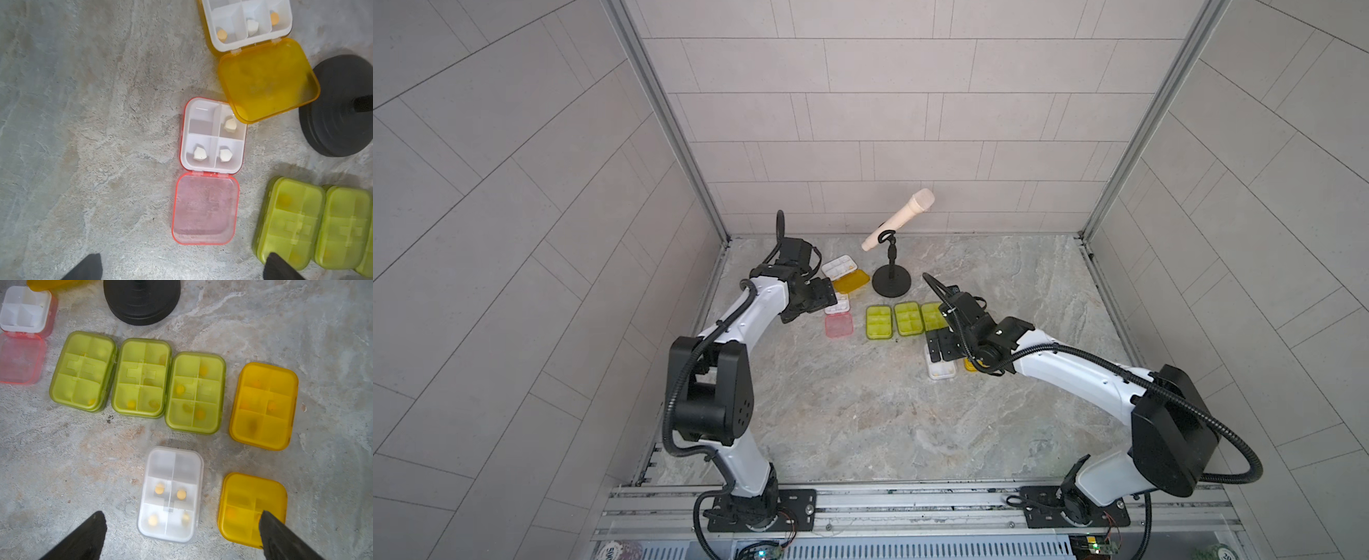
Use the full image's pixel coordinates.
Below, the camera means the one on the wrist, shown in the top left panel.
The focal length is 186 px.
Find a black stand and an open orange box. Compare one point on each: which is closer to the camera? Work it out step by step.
Black stand: pixel (341, 106), depth ≈ 21.4 cm
Open orange box: pixel (245, 10), depth ≈ 17.8 cm
Compare the depths: 17.8 < 21.4
Closer to the camera: open orange box
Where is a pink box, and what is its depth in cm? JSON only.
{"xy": [213, 134], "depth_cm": 19.1}
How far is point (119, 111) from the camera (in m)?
0.176
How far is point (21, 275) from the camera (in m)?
0.166
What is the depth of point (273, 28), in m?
0.189
